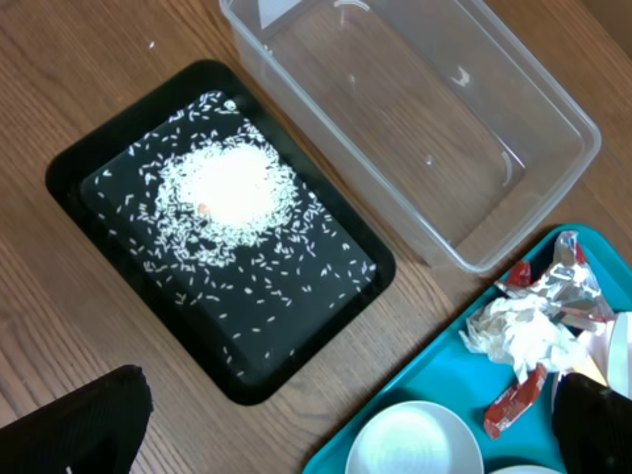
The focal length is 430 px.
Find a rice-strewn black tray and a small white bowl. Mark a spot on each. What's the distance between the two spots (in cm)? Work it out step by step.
Rice-strewn black tray: pixel (253, 310), depth ≈ 39.8 cm
Small white bowl: pixel (418, 440), depth ≈ 40.1 cm
Difference across the image ≈ 19.7 cm
Depth difference = 40.1 − 39.8 = 0.3 cm
Distance = √(difference across the image² + depth difference²) = √(19.7² + 0.3²) = 19.7 cm
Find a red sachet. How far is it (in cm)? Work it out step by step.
Pixel: (516, 399)
Edges: (486, 430), (545, 370)
Span in pixels = √((545 − 486)² + (430 − 370)²) = 84 px
Actual span ≈ 8.1 cm
Distance from the camera = focal length × actual span / span in pixels = 430 × 8.1 / 84 = 41.5 cm
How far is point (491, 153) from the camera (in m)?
0.469
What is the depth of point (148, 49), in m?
0.423
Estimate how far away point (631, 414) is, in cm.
7.3
